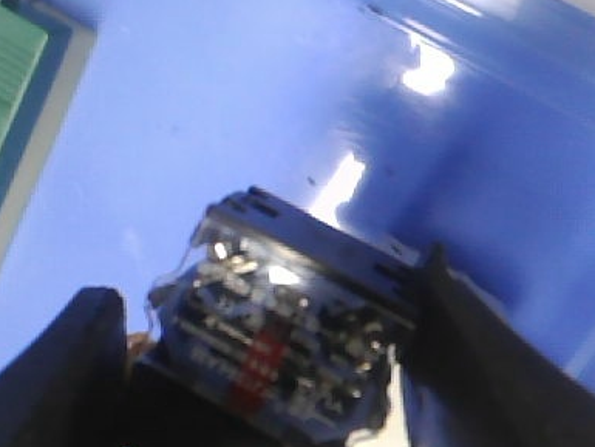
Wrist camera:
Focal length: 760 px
Now find how far the blue tray near (235, 54) is from point (422, 186). Answer: Approximately 2.8 inches
Now find how far point (353, 2) is from the button near (274, 336). Answer: Approximately 5.5 inches
Now find how far point (533, 178) is from point (503, 388). Answer: Approximately 5.8 inches
Now find how far point (288, 302) is from point (379, 356). Answer: Approximately 0.6 inches
camera distance: the blue tray near (235, 54) less than point (288, 302)? Answer: No
Which one is more distant from the lens: point (379, 356) or point (503, 388)? Answer: Point (379, 356)
Which one's nearer, point (422, 272) or point (353, 2)? Answer: Point (422, 272)
